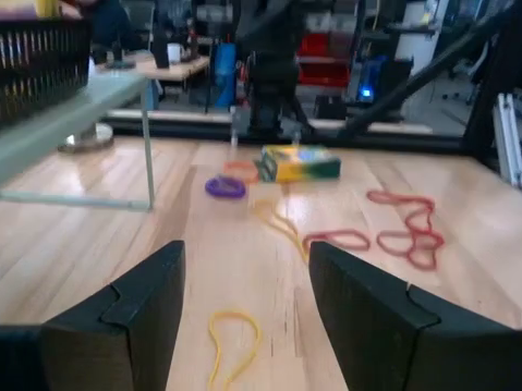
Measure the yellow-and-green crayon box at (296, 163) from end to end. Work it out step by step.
Physical size ≈ 11.2 cm
Opposite edges: (261, 163), (340, 163)
Size in the image = 340 − 261 = 79 px
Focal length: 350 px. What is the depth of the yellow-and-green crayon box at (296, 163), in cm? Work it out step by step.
Distance = focal length × physical size ÷ size in the image = 350 × 11.2 ÷ 79 = 49.6 cm
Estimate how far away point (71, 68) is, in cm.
23.8
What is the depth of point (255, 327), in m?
0.26
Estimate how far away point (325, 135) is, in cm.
61.4
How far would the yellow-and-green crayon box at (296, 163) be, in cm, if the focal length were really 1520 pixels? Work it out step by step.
Distance = focal length × physical size ÷ size in the image = 1520 × 11.2 ÷ 79 = 215.5 cm
